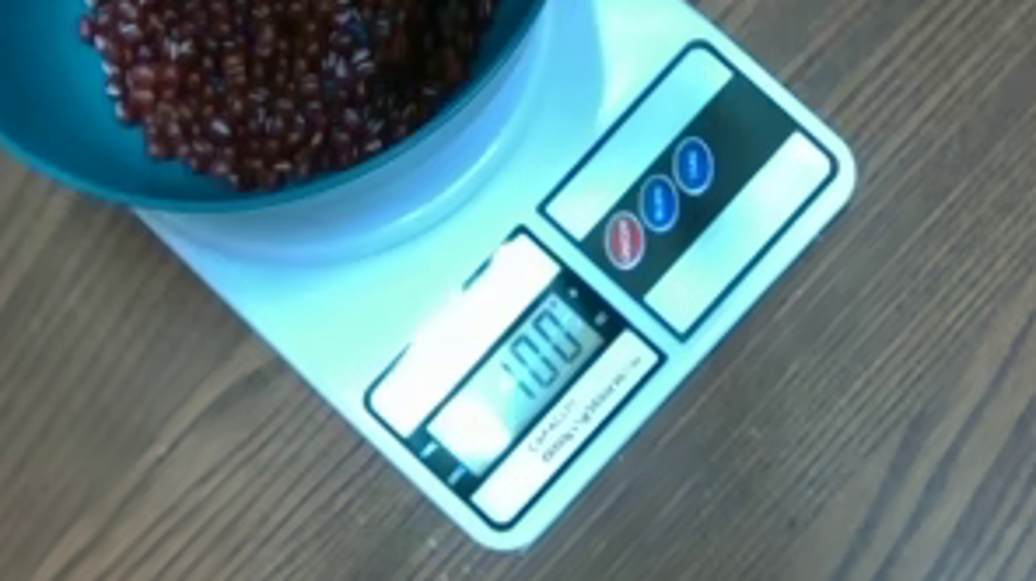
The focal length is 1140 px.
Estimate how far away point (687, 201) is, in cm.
32.1
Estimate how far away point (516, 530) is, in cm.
31.7
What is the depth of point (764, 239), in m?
0.320
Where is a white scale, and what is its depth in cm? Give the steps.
Position in the image: (498, 288)
Opposite edges: (325, 393), (694, 10)
Size in pixels = sqrt((694 - 325)^2 + (393 - 10)^2) = 532 px
Real size ≈ 15.2 cm
Depth = focal length * real size / size in pixels = 1140 * 15.2 / 532 = 32.6 cm
